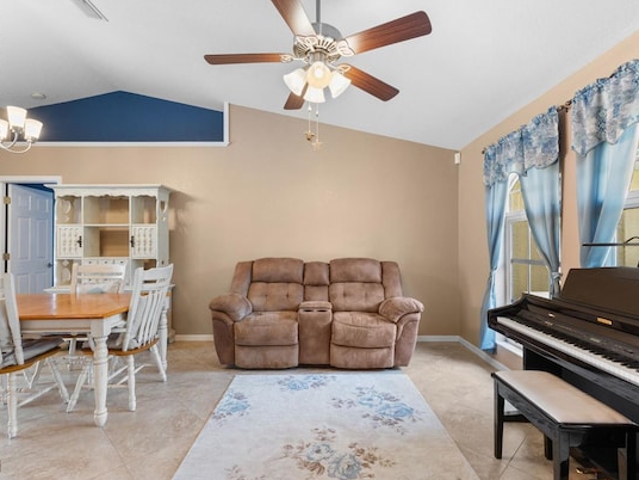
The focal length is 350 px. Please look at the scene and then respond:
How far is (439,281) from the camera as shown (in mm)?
4242

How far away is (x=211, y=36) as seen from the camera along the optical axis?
2.80 metres

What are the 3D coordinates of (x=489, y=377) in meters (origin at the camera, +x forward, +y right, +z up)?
(3.06, 1.49, -1.21)

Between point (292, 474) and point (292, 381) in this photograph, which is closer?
point (292, 474)

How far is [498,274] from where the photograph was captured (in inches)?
134

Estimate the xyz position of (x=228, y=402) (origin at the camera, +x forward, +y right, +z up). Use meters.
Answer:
(2.58, -0.68, -1.21)

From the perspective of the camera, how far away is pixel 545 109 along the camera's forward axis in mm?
2649

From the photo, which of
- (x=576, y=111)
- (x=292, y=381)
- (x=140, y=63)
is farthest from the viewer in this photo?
(x=140, y=63)

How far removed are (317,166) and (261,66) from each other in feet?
4.56

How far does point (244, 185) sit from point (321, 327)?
203 centimetres

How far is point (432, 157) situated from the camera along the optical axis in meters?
4.26

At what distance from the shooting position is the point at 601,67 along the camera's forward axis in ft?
7.07

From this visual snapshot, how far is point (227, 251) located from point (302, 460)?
280 cm

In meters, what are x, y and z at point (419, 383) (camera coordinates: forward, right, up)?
(2.95, 0.84, -1.22)

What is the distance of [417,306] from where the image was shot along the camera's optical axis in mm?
3286

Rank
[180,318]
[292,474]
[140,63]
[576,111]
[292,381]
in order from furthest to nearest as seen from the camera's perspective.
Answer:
[180,318], [140,63], [292,381], [576,111], [292,474]

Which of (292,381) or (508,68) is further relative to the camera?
(292,381)

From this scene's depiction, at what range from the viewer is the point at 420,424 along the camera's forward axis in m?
2.27

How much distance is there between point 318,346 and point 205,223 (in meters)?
2.09

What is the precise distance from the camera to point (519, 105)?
9.68ft

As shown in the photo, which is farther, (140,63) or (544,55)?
(140,63)

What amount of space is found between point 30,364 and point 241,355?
1.54m

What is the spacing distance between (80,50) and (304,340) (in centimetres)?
356
